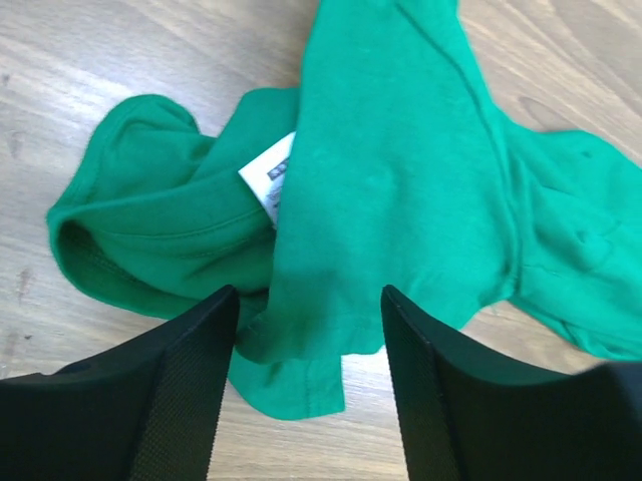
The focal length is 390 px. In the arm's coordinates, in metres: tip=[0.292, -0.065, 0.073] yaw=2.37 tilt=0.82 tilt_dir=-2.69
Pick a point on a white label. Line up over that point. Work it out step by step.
White label: at (268, 180)
Spot straight below the gripper: (272, 262)
Offset right in the image ≈ -0.011 m
Offset up in the image ≈ 0.041 m
Image right, in the arm's axes = (cos(yaw), sin(yaw)) = (cos(2.37), sin(2.37)) = (-0.717, 0.697)
Image up, in the arm's axes = (-sin(yaw), cos(yaw)) = (-0.697, -0.717)
Move = offset right * image right + offset up * image up = -0.011 * (-0.717, 0.697) + 0.041 * (-0.697, -0.717) = (-0.021, -0.037) m
Target = tip + move = (0.292, -0.065) + (-0.021, -0.037) = (0.271, -0.102) m
Length of the move = sqrt((-0.021)^2 + (-0.037)^2) = 0.043 m
Already lined up (within 0.02 m)? 0.043 >= 0.02, so no
